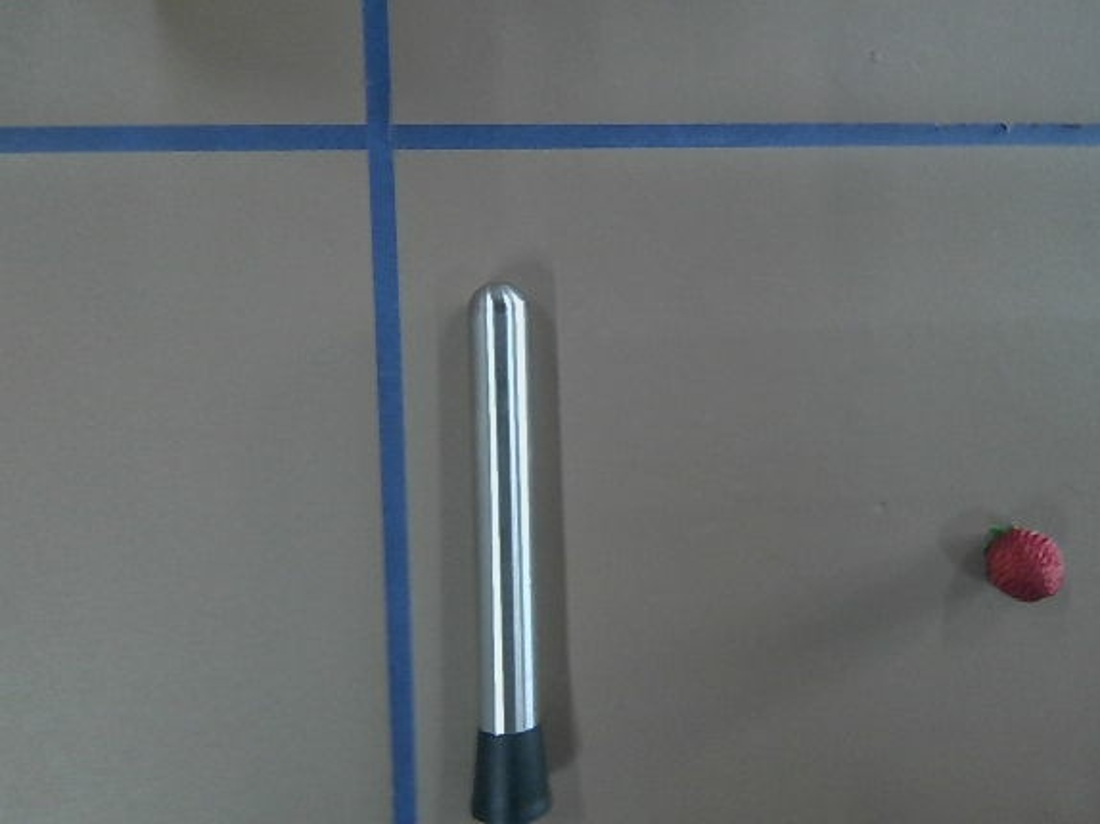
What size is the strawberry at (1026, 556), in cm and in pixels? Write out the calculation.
True span ≈ 2.9 cm
Edges: (1013, 597), (1035, 531)
Apparent span = √((1035 - 1013)² + (597 - 531)²) = 70 px
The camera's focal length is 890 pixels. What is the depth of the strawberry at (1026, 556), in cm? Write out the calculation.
Depth = focal length · true span / apparent span = 890 · 2.9 / 70 = 36.9 cm
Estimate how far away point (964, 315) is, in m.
0.389
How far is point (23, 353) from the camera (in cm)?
33.3
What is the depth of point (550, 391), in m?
0.363
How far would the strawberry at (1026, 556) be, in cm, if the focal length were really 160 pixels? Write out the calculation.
Depth = focal length · true span / apparent span = 160 · 2.9 / 70 = 6.6 cm
